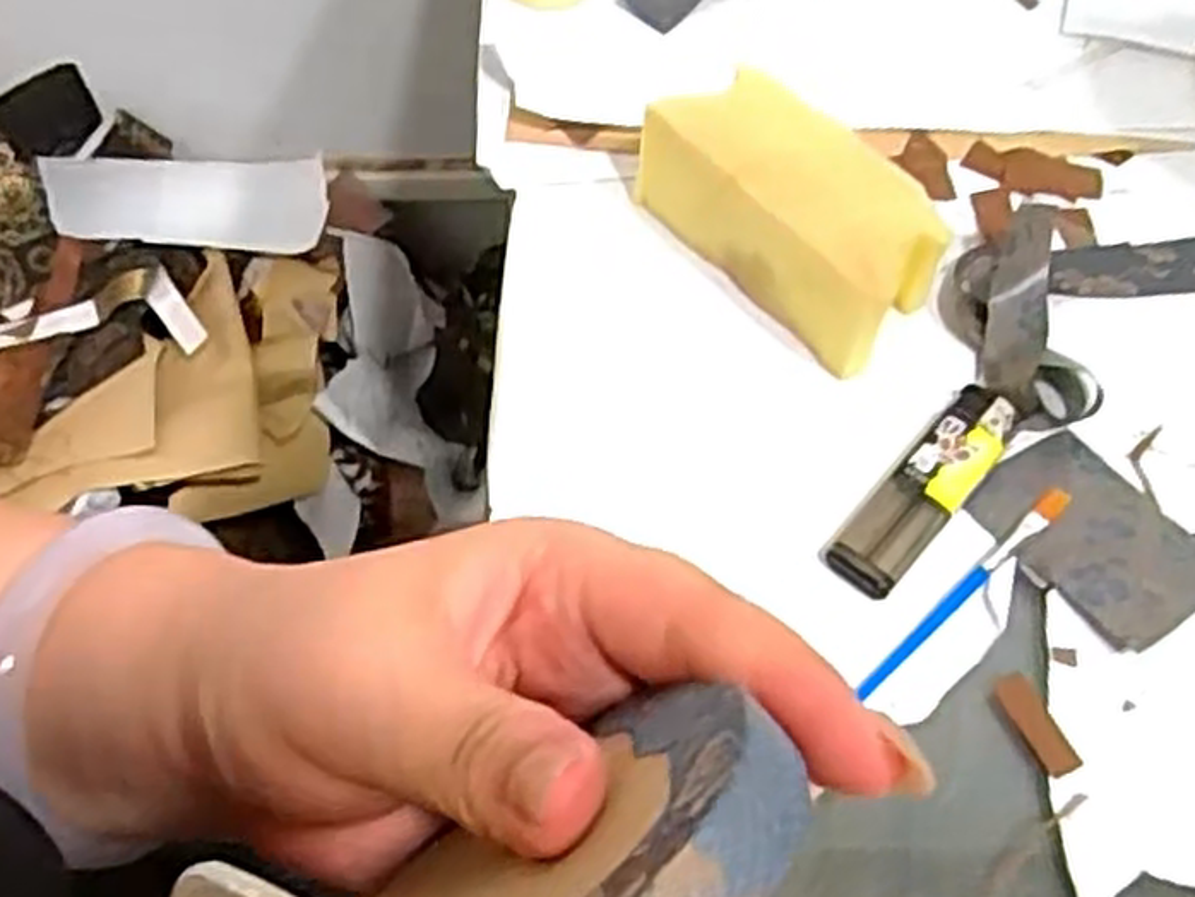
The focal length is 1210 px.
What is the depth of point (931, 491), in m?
0.37
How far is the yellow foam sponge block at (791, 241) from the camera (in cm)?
41.6
